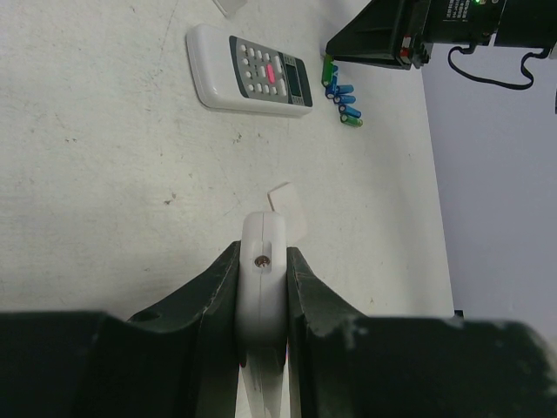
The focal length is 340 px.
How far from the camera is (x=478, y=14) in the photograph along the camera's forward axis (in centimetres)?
29.4

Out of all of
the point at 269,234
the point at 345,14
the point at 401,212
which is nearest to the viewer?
the point at 269,234

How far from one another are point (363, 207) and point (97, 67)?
12.72 inches

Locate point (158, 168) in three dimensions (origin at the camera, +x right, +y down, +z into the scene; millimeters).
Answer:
(-68, -26, 198)

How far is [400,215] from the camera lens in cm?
52.8

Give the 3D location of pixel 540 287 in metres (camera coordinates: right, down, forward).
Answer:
(0.514, 0.146, 0.660)

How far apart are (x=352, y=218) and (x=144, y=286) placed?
0.866 feet

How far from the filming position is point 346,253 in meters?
0.37

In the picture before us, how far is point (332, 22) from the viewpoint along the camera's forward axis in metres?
0.42

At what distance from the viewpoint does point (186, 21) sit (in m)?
0.23

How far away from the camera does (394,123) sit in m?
0.56

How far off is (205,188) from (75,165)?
0.08 m

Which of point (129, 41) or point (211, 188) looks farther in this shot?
point (211, 188)

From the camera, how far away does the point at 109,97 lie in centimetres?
17.9

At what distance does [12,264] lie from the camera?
0.14 m

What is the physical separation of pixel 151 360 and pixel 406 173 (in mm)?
602

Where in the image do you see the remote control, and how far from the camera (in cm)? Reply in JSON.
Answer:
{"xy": [261, 305], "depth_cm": 8.3}

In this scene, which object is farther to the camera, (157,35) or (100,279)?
(157,35)
